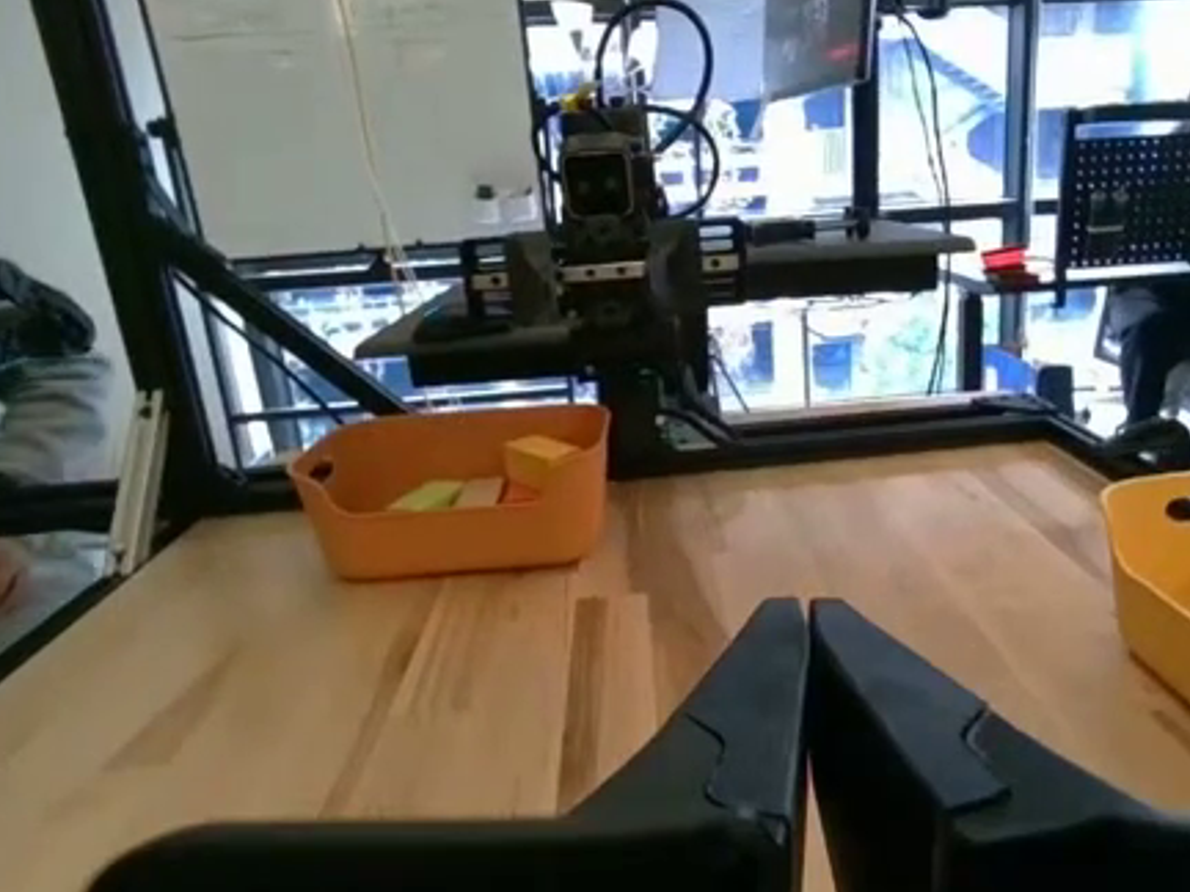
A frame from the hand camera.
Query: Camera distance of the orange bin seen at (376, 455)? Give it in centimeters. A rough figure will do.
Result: I'd estimate 67 centimeters.
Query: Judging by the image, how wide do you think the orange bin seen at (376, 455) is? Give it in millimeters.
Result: Probably around 190 millimeters.
